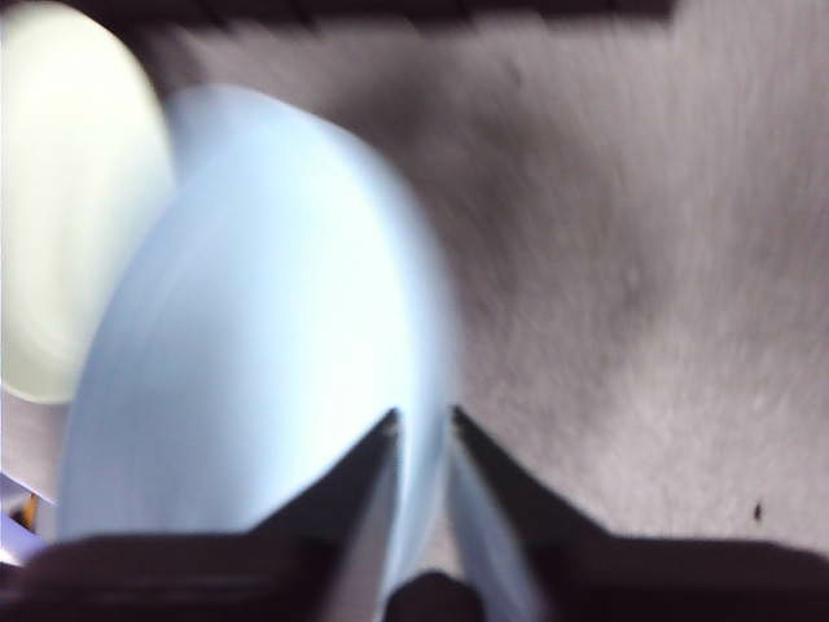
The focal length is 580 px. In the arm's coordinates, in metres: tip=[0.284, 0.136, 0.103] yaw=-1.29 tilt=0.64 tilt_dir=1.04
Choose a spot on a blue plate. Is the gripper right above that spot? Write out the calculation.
Blue plate: pixel (261, 325)
Where the gripper would land: (548, 411)
Error right in the picture ≈ -0.089 m
Error up in the picture ≈ 0.029 m
Picture right, in the arm's axes = (cos(yaw), sin(yaw)) = (cos(-1.29), sin(-1.29)) = (0.277, -0.961)
Picture up, in the arm's axes = (-sin(yaw), cos(yaw)) = (0.961, 0.277)
Move = error right · picture right + error up · picture up = -0.089 · (0.277, -0.961) + 0.029 · (0.961, 0.277) = (0.003, 0.094) m
New position = tip + move = (0.284, 0.136) + (0.003, 0.094) = (0.287, 0.230) m
Length of the move = √(0.003² + 0.094²) = 0.094 m
Lined up (within 0.02 m)? 0.094 ≥ 0.02, so no
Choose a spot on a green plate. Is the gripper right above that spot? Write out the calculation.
Green plate: pixel (65, 195)
Where the gripper would land: (548, 411)
Error right in the picture ≈ -0.277 m
Error up in the picture ≈ 0.108 m
Picture right, in the arm's axes = (cos(yaw), sin(yaw)) = (cos(-1.29), sin(-1.29)) = (0.277, -0.961)
Picture up, in the arm's axes = (-sin(yaw), cos(yaw)) = (0.961, 0.277)
Move = error right · picture right + error up · picture up = -0.277 · (0.277, -0.961) + 0.108 · (0.961, 0.277) = (0.027, 0.296) m
New position = tip + move = (0.284, 0.136) + (0.027, 0.296) = (0.311, 0.432) m
Length of the move = √(0.027² + 0.296²) = 0.297 m
Lined up (within 0.02 m)? 0.297 ≥ 0.02, so no
